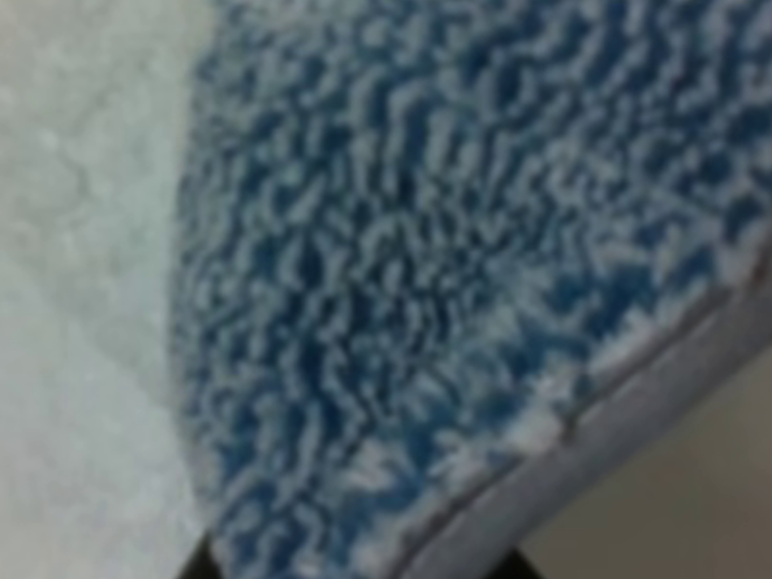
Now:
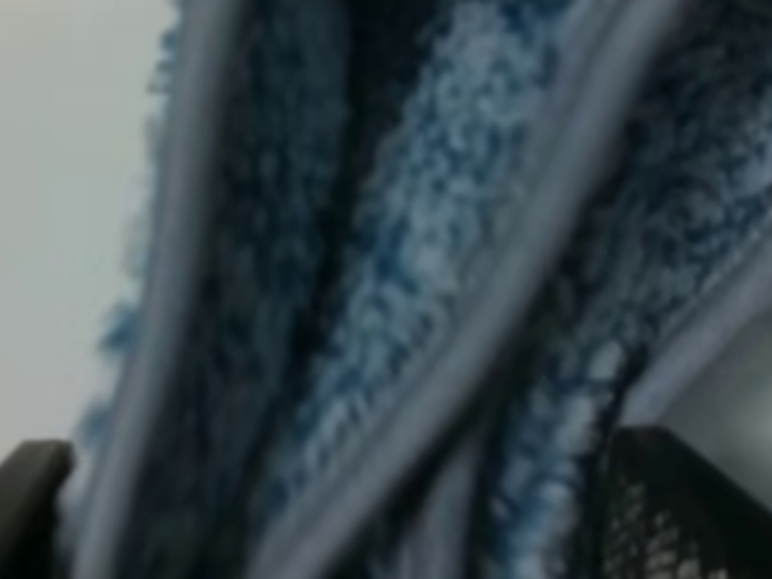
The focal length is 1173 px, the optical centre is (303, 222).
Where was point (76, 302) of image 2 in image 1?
out of view
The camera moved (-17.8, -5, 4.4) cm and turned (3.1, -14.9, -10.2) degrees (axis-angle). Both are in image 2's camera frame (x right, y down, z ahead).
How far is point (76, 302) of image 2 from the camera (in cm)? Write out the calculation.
In image 1: out of view, so can't triangulate
Estimated depth ≈ 22.2 cm
